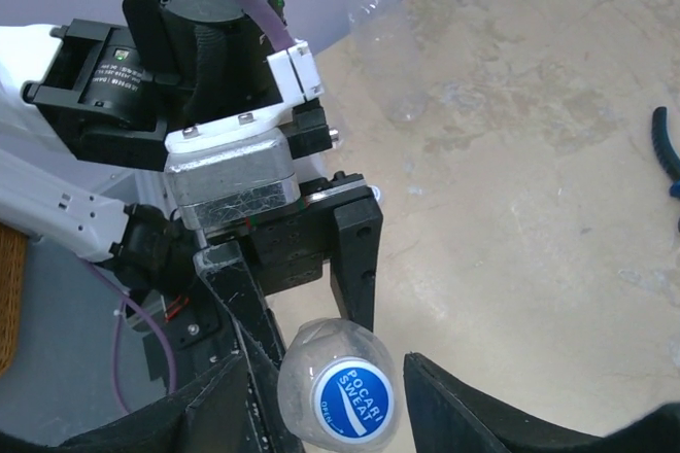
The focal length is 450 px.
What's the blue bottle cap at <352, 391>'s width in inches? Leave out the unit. 1.2
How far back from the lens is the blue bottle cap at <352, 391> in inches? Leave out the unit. 6.3
